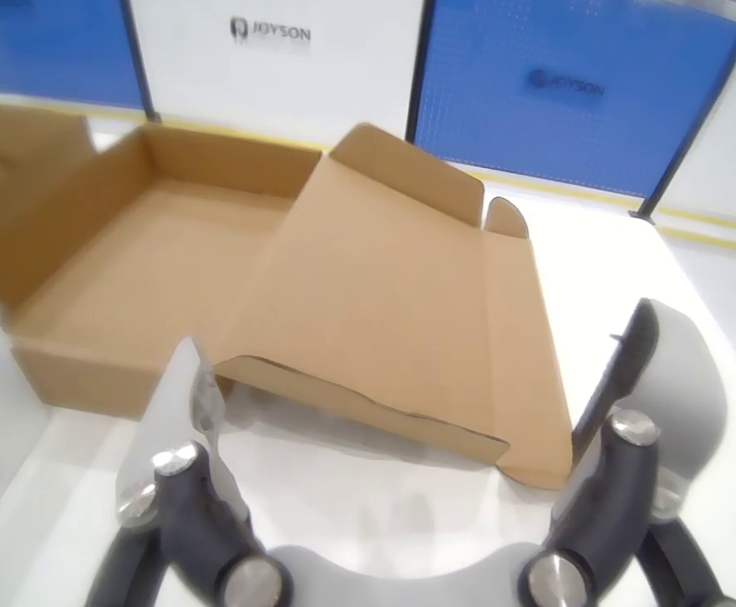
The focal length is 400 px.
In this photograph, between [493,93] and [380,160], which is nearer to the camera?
[380,160]

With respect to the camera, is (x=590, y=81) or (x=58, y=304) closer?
(x=58, y=304)

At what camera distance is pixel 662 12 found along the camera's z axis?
1707mm

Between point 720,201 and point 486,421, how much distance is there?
293.4cm

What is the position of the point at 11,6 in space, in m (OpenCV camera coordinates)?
(-1.892, -1.570, 2.193)

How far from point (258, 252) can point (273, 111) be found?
7.376 ft

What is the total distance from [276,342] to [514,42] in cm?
221.4

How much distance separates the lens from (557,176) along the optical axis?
2.330 m

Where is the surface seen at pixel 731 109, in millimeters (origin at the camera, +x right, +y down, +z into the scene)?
(1930, -1051, 1898)

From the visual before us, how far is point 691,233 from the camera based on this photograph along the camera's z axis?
225.6 cm

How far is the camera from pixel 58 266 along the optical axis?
0.398 m

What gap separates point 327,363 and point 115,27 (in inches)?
108.51

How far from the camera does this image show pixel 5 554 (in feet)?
0.749

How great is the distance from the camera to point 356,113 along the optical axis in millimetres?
2298

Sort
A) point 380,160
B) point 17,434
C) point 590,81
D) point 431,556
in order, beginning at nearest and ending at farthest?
point 431,556, point 17,434, point 380,160, point 590,81

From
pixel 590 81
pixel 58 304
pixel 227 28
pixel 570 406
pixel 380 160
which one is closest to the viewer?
pixel 570 406

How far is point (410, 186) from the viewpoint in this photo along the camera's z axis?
1.540 ft

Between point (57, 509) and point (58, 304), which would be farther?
point (58, 304)

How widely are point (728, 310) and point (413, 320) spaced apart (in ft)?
7.388

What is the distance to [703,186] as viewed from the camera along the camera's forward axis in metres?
2.191

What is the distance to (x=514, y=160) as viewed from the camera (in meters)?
2.312

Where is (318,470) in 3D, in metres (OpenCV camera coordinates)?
(-0.035, 0.113, 0.272)

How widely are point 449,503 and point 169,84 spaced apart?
2772mm
